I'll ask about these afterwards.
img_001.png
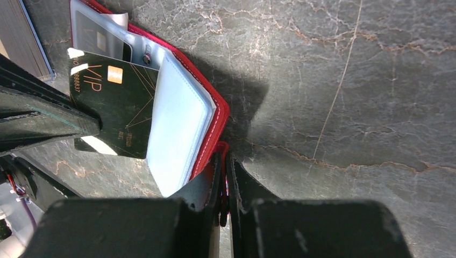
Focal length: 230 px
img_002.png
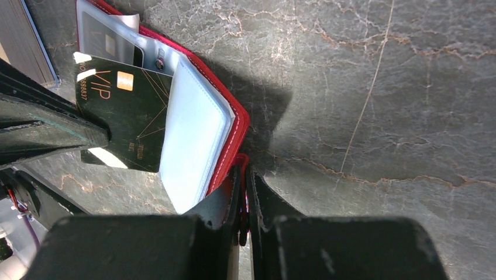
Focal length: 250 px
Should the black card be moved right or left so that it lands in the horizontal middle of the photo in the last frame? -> right
